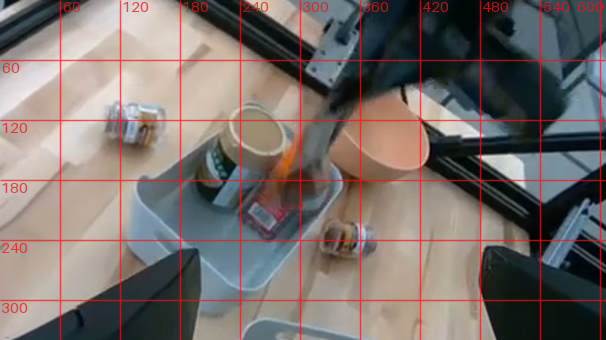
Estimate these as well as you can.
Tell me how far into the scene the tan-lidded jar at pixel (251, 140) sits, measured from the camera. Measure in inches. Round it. The camera sees the tan-lidded jar at pixel (251, 140) at a depth of 17 inches.
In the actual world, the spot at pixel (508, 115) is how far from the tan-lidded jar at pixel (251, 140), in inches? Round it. The Euclidean distance from the spot at pixel (508, 115) to the tan-lidded jar at pixel (251, 140) measures 9 inches.
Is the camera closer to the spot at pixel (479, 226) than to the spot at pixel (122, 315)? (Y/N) N
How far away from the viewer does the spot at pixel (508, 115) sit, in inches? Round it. The range from the camera to the spot at pixel (508, 115) is 11 inches.
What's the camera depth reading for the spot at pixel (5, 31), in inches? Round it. Relative to the camera, the spot at pixel (5, 31) sits at a depth of 20 inches.
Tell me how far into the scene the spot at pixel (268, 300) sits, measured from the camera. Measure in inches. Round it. The distance from the camera to the spot at pixel (268, 300) comes out to 19 inches.
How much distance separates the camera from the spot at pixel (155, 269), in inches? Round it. The spot at pixel (155, 269) has a depth from the camera of 4 inches.
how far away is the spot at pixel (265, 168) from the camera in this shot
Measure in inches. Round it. The estimated depth of the spot at pixel (265, 168) from the camera is 18 inches.
